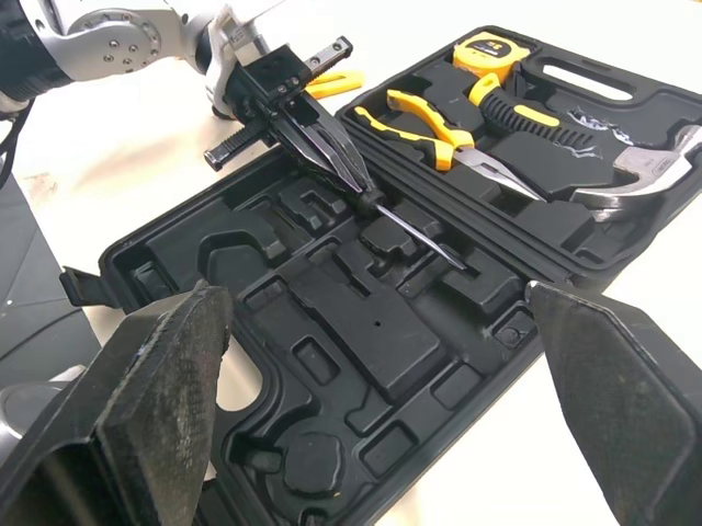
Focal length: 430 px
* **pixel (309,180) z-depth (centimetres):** 30.8
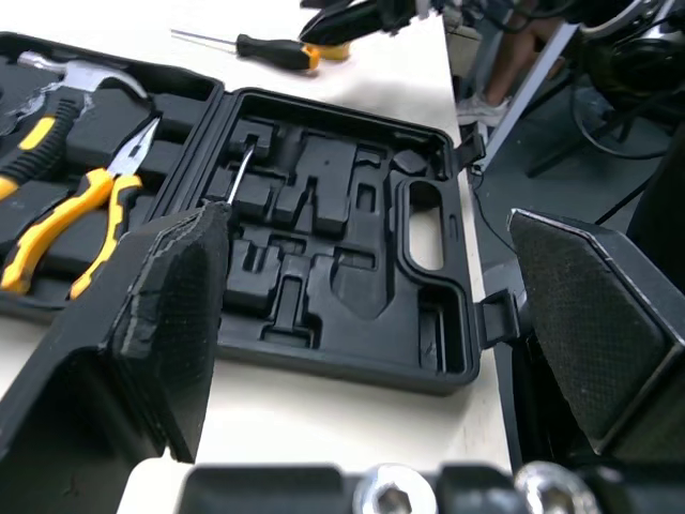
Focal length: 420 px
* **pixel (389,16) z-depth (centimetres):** 35.1
